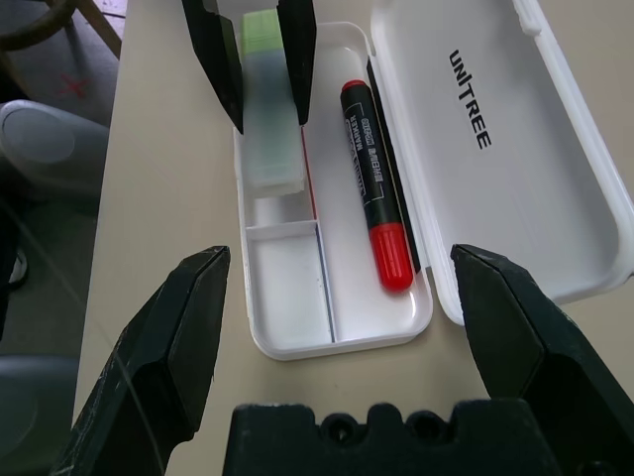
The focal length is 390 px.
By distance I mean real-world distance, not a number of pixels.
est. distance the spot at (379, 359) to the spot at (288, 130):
11.6 cm.
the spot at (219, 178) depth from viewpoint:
21.8 cm.
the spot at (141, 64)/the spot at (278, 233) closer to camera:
The spot at (278, 233).
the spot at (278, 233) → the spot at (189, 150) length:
7.5 cm.
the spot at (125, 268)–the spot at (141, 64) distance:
13.3 cm.
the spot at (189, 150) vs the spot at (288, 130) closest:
The spot at (288, 130).
